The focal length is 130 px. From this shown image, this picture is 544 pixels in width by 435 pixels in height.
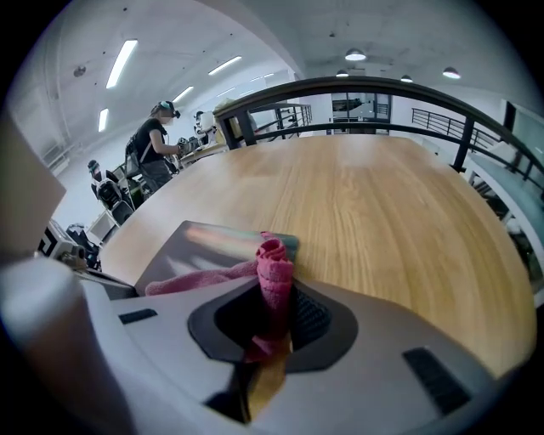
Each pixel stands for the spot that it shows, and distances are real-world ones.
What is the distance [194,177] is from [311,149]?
452 mm

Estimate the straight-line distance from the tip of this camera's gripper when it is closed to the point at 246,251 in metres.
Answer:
0.055

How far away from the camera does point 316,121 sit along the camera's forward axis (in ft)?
16.472

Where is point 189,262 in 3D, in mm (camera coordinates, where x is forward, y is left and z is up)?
(157, 125, -72)

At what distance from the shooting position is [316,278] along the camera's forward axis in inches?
4.40

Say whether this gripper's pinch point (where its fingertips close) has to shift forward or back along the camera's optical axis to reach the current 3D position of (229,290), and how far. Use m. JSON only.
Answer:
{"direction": "back", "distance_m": 0.030}

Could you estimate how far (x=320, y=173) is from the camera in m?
0.252

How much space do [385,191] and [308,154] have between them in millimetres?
240

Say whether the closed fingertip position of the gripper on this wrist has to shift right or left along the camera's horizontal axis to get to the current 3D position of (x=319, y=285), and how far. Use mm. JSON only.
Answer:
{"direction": "right", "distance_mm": 40}

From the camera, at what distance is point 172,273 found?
0.146m

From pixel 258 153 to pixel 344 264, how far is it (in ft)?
1.555

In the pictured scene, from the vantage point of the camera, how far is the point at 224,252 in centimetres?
15.9

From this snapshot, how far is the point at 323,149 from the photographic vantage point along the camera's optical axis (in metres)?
0.355

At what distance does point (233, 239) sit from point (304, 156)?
296 mm

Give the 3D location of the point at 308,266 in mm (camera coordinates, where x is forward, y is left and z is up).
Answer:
(123, -34, -55)

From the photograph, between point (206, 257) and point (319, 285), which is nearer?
point (319, 285)

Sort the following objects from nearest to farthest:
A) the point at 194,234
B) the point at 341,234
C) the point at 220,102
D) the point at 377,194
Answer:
1. the point at 341,234
2. the point at 377,194
3. the point at 194,234
4. the point at 220,102

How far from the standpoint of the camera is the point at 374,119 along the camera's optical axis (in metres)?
4.154

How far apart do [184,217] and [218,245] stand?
0.148 m

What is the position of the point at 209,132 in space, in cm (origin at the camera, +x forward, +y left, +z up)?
(126.0, 77.9, 94.2)

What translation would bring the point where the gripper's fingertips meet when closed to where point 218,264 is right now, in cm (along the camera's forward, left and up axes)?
(4.0, 6.6, -1.2)

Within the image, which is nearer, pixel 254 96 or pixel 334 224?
pixel 334 224

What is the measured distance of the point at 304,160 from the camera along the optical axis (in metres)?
0.321

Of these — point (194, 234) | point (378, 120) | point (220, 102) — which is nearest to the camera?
point (194, 234)

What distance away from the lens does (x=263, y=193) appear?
243 mm

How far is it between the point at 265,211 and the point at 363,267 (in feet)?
0.499

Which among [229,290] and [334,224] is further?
[334,224]
